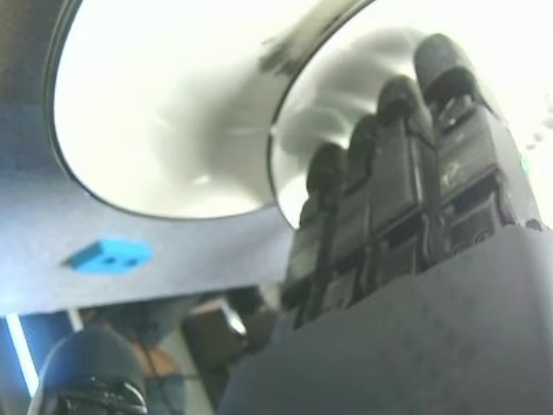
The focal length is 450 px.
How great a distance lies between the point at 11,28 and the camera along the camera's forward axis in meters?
0.118

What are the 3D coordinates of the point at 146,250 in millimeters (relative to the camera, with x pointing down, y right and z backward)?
(27, -80, -287)

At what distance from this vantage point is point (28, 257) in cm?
23.5

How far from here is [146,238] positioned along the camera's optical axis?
27.6 centimetres

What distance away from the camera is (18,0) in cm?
11.3

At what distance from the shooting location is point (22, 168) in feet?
0.557

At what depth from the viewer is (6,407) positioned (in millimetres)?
453

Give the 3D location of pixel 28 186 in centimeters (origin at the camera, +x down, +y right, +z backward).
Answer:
(-0.8, -9.3, -18.0)

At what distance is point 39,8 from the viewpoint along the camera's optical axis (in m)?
0.117

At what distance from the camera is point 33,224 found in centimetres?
20.7

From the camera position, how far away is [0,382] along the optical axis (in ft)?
1.515
